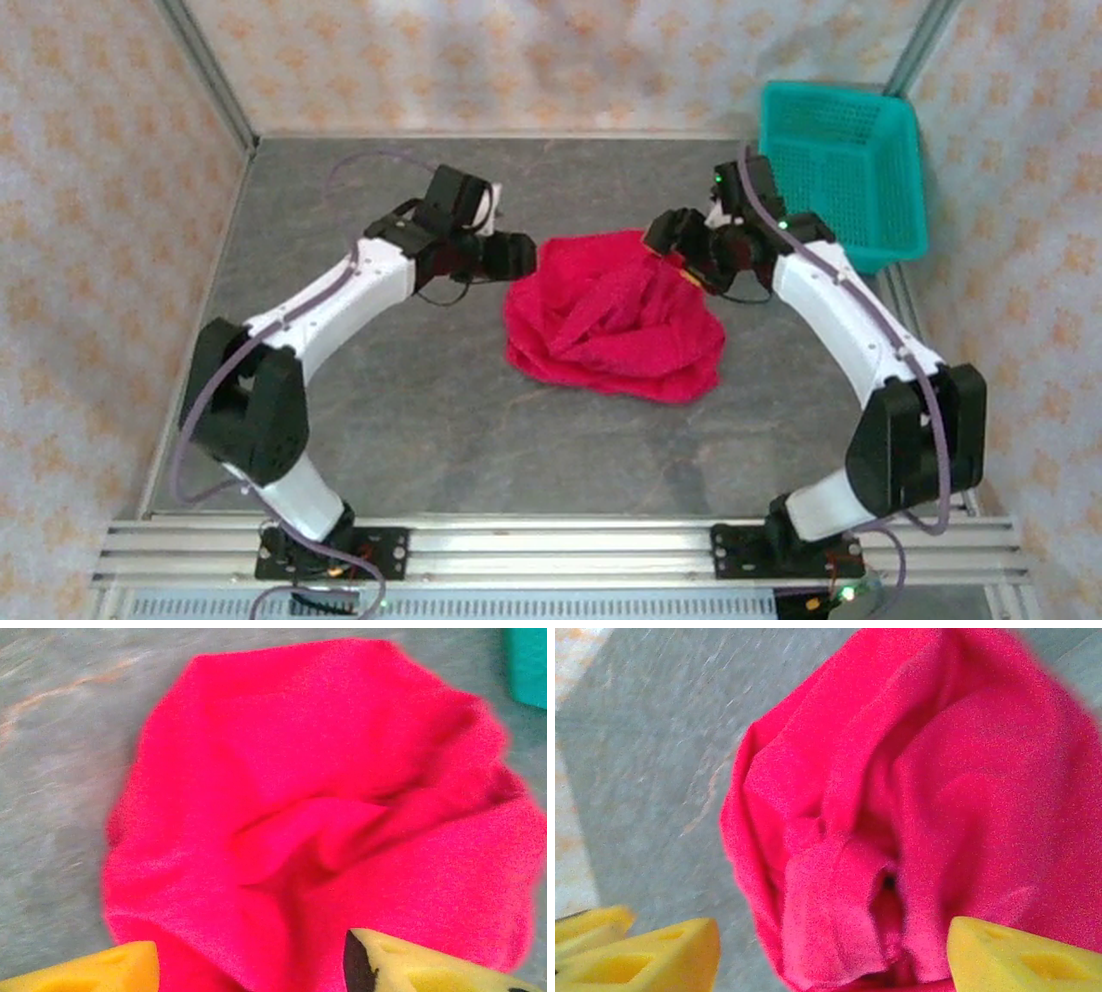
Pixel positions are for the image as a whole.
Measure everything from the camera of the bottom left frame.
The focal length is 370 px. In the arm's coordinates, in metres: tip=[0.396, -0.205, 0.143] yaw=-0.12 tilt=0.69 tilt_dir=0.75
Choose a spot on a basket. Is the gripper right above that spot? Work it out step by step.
Basket: pixel (528, 646)
Where the gripper would land: (158, 895)
Gap right in the image ≈ 0.373 m
Gap up in the image ≈ 0.215 m
Image right, in the arm's axes = (cos(yaw), sin(yaw)) = (cos(-0.12), sin(-0.12)) = (0.993, -0.120)
Image up, in the arm's axes = (-sin(yaw), cos(yaw)) = (0.120, 0.993)
Move = gap right * image right + gap up * image up = 0.373 * (0.993, -0.120) + 0.215 * (0.120, 0.993) = (0.396, 0.169) m
New position = tip + move = (0.396, -0.205) + (0.396, 0.169) = (0.792, -0.036) m
Length of the move = sqrt(0.396^2 + 0.169^2) = 0.431 m
Lined up (within 0.02 m)? 0.431 >= 0.02, so no
